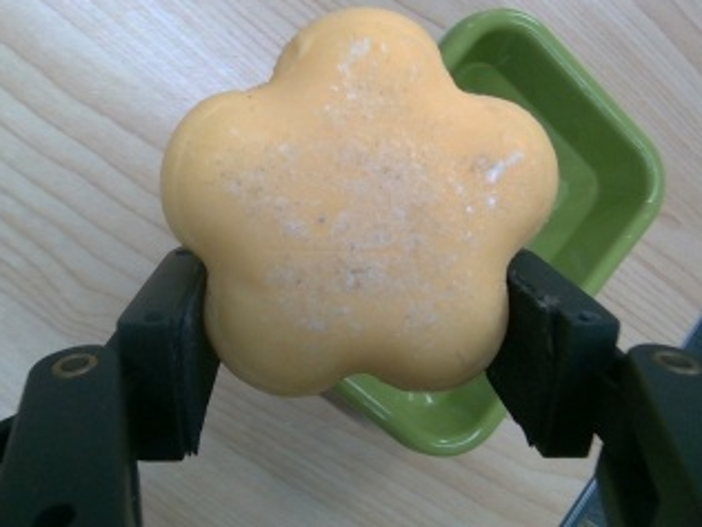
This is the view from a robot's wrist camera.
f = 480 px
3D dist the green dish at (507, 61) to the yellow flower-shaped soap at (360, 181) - 13 centimetres
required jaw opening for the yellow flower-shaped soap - 6 centimetres
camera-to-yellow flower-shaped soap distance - 7 centimetres
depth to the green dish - 16 centimetres
